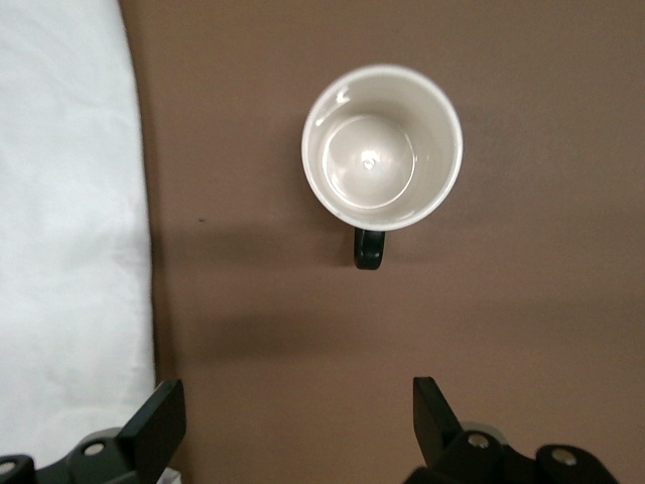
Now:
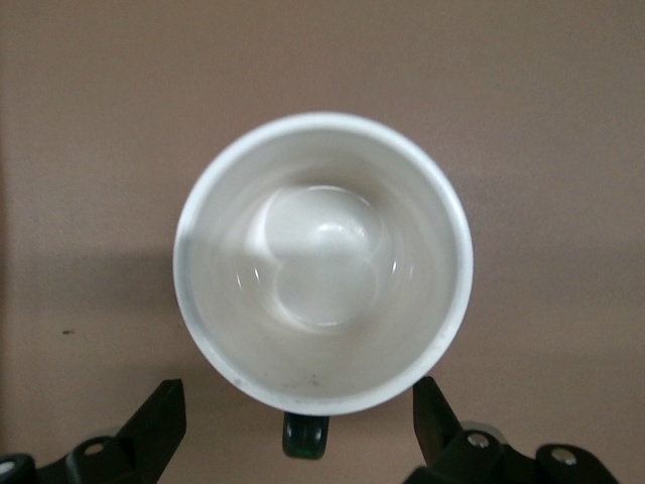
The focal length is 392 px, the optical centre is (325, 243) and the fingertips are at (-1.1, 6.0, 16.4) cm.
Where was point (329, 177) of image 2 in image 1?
[371, 110]
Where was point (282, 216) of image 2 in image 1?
[341, 137]
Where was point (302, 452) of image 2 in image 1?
[367, 262]
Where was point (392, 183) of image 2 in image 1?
[415, 108]
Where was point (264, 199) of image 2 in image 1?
[330, 125]
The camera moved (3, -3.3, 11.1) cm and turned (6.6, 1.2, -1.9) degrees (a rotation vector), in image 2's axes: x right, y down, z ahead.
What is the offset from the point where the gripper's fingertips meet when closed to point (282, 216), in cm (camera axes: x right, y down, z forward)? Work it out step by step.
Match in image 1: (341, 137)
Lens distortion: small
Corrected for the turn = (341, 137) rotated by (-6.6, -1.2, 1.9) degrees = (335, 185)
Disparity in x = 335 − 282 = 53 px
Pixels from centre = 335 − 325 = 10 px
Depth = (focal length × move right − pixels from centre × move ahead) ÷ disparity = (392 × 3 − 10 × 11.1) ÷ 53 = (1176 − 111) ÷ 53 = 1065 ÷ 53 = 20.1 cm
Right of the camera = (x − centre x) × depth ÷ focal length = (282 − 325) × 20.1 ÷ 392 = -2.2 cm
Down from the camera = (y − centre y) × depth ÷ focal length = (216 − 243) × 20.1 ÷ 392 = -1.4 cm
Offset = (right, down, depth) − fingertips = (-2.2, -1.4, 20.1) − (-1.1, 6.0, 16.4) = (-1.1, -7.4, 3.7) cm
Is that point where the fingertips would close? no
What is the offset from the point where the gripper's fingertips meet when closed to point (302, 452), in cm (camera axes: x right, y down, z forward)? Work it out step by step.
Match in image 1: (367, 262)
Lens distortion: small
Corrected for the turn = (367, 262) rotated by (-6.6, -1.2, 1.9) degrees = (358, 309)
Disparity in y = 309 − 452 = -143 px
Pixels from centre = 309 − 243 = 66 px
Depth = (focal length × move down − pixels from centre × move ahead) ÷ disparity = (392 × (-3.3) − 66 × 11.1) ÷ (-143) = (-1293.6 − 732.6) ÷ (-143) = -2026.2 ÷ (-143) = 14.2 cm
Right of the camera = (x − centre x) × depth ÷ focal length = (302 − 325) × 14.2 ÷ 392 = -0.8 cm
Down from the camera = (y − centre y) × depth ÷ focal length = (452 − 243) × 14.2 ÷ 392 = 7.6 cm
Offset = (right, down, depth) − fingertips = (-0.8, 7.6, 14.2) − (-1.1, 6.0, 16.4) = (0.3, 1.6, -2.2) cm
Is that point where the fingertips would close? maybe
